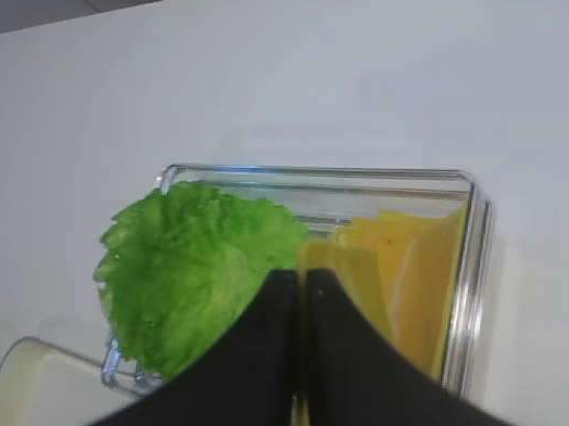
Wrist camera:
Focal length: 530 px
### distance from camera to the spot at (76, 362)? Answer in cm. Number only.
42.6

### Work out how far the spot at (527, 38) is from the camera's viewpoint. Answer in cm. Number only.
30.2

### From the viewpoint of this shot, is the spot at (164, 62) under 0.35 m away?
no

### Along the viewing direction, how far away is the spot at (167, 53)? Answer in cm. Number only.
50.3

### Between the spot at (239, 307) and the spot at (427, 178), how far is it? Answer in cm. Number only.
13.7

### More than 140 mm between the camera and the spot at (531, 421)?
yes

